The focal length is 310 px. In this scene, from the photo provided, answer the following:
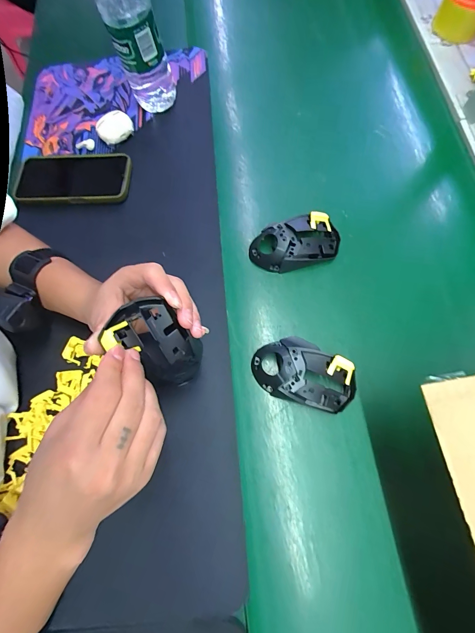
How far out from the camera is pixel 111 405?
0.20m

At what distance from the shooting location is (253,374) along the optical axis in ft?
1.20

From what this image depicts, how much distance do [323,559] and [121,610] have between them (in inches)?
7.98

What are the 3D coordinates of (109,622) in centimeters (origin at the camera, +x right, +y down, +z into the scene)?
(-12.3, 29.4, 29.7)

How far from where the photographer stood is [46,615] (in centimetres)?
22.8

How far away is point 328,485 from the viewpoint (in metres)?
0.33

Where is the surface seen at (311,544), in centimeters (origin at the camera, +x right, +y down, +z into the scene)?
(7.5, 23.1, 31.2)

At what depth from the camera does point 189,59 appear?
1.701ft

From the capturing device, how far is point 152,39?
401mm

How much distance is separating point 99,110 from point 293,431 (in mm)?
563

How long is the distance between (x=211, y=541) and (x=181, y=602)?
58mm

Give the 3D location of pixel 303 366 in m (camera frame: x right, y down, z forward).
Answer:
(0.073, 0.056, 0.344)

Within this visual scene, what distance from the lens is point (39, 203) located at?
0.43 metres

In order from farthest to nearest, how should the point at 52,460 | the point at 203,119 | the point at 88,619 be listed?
the point at 203,119 → the point at 88,619 → the point at 52,460

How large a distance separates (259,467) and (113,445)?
0.19 metres

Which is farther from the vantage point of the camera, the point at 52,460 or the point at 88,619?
the point at 88,619

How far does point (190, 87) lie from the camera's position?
501 mm

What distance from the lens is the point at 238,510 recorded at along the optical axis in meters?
0.32

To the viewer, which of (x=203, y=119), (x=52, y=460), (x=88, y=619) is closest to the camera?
(x=52, y=460)

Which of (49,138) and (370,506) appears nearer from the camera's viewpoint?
(370,506)

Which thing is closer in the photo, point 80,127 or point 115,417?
point 115,417

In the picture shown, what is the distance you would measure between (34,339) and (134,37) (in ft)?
1.30

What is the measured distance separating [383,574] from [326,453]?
0.12 metres
